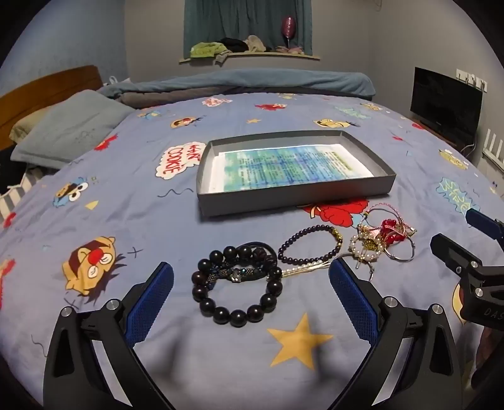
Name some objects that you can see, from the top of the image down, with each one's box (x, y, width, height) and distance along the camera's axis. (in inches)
- green cloth: [190, 42, 37, 16]; 60.2 in
- blue blanket: [99, 68, 276, 30]; 36.5 in
- colorful printed paper: [210, 144, 163, 48]; 13.1 in
- black beaded bracelet: [278, 225, 65, 41]; 7.3 in
- black beaded bracelet: [192, 242, 91, 85]; 7.5 in

